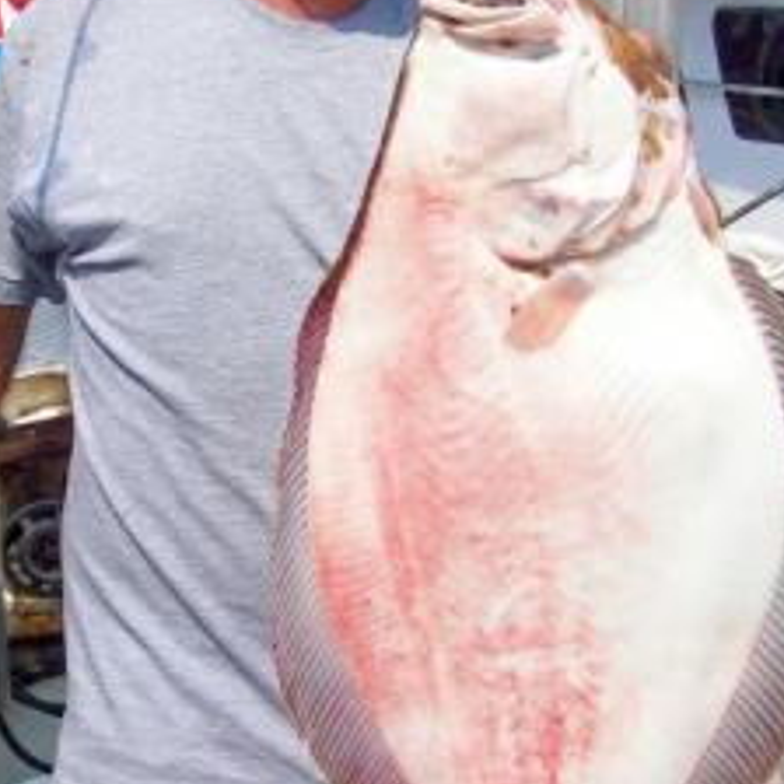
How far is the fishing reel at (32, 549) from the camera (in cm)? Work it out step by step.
Edges: (37, 499), (37, 598)
Physical span ≈ 27.5 cm
Span in pixels = 598 - 499 = 99 px
Focal length ≈ 1690 px
Distance = focal length × physical span / span in pixels = 1690 × 27.5 / 99 = 469.4 cm
